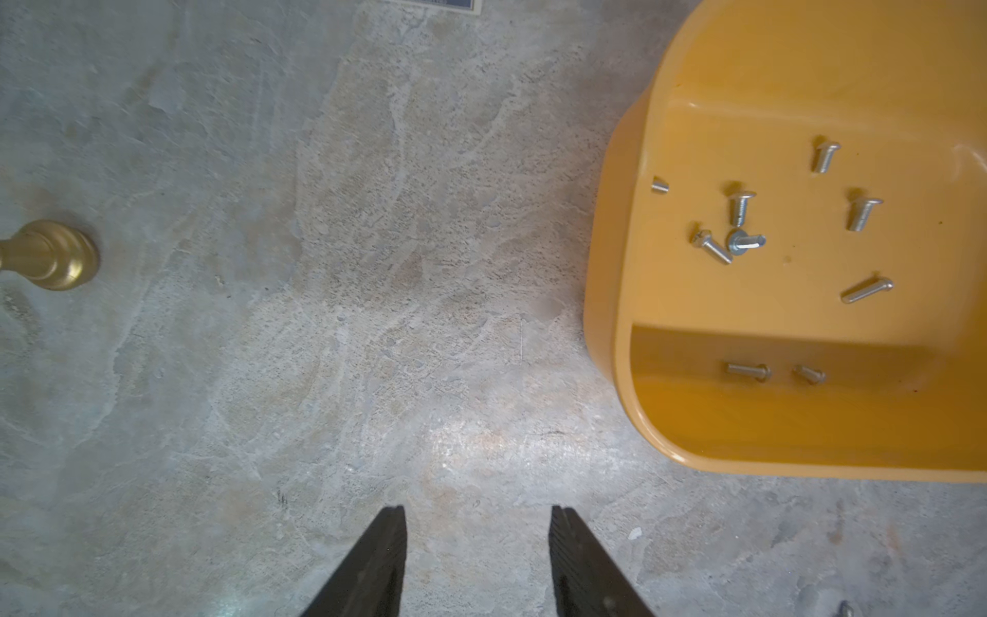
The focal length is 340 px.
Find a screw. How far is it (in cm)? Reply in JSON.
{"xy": [704, 240], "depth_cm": 18.1}
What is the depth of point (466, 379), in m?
0.187
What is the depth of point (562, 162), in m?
0.173
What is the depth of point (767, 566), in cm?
22.5
